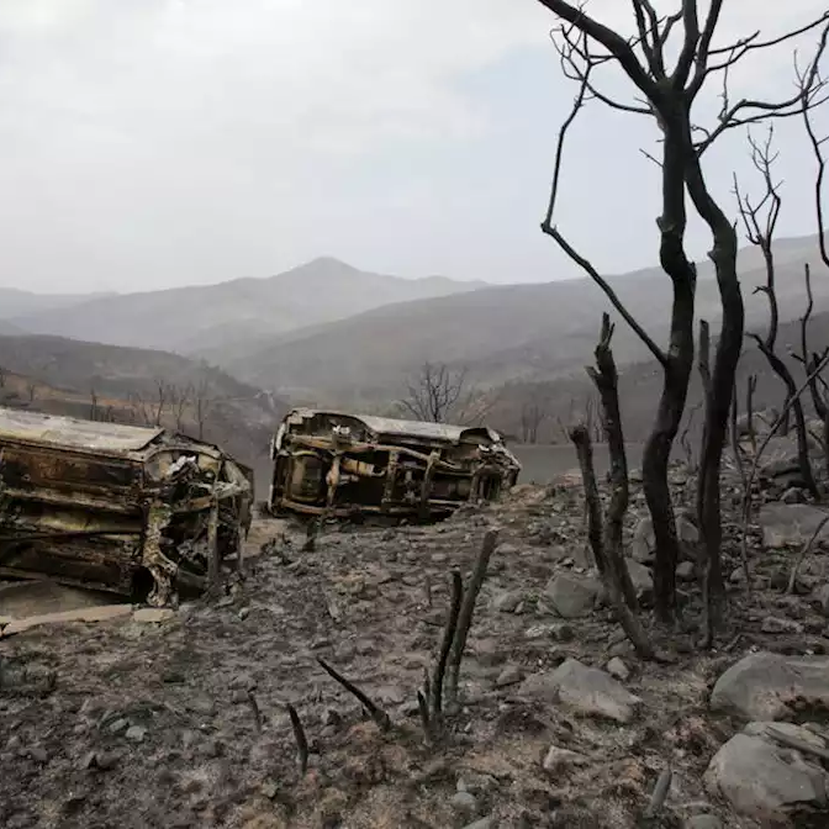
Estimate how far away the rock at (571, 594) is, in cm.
455.9
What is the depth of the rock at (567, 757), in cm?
295.5
